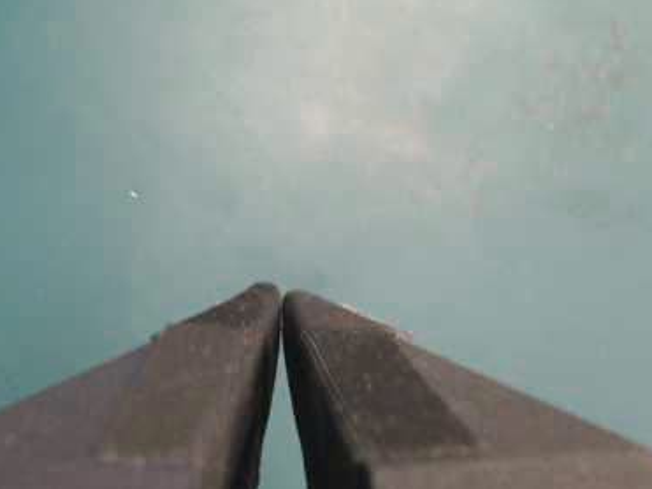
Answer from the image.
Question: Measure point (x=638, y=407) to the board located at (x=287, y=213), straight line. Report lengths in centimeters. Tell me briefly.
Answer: The real-world distance between point (x=638, y=407) and the board located at (x=287, y=213) is approximately 8.3 centimetres.

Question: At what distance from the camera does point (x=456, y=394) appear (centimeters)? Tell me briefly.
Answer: Point (x=456, y=394) has a depth from the camera of 11.1 centimetres.

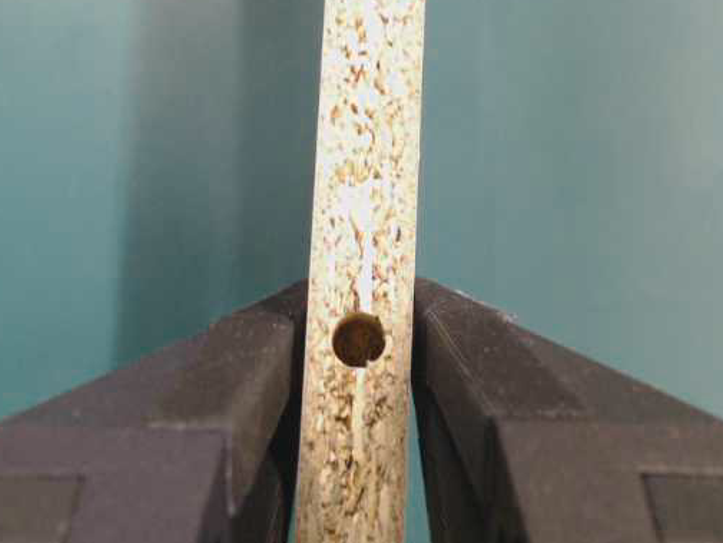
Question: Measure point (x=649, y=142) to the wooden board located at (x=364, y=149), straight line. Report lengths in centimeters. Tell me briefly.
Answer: The real-world distance between point (x=649, y=142) and the wooden board located at (x=364, y=149) is approximately 8.5 centimetres.

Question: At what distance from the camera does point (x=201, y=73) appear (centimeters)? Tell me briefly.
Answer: Point (x=201, y=73) has a depth from the camera of 19.5 centimetres.

